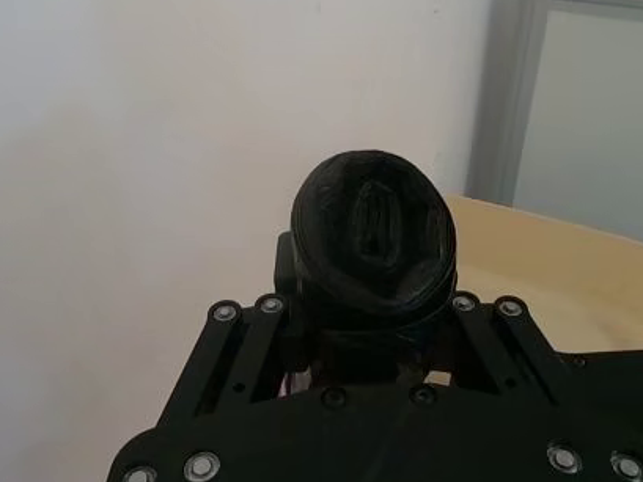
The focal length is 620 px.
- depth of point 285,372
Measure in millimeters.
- 158 mm.
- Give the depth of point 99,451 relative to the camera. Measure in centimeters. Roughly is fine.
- 29 cm.
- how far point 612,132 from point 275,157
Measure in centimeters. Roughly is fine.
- 50 cm.
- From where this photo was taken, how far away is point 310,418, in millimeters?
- 118 mm.
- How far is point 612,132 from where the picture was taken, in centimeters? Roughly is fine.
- 69 cm.
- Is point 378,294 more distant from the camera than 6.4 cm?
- Yes.
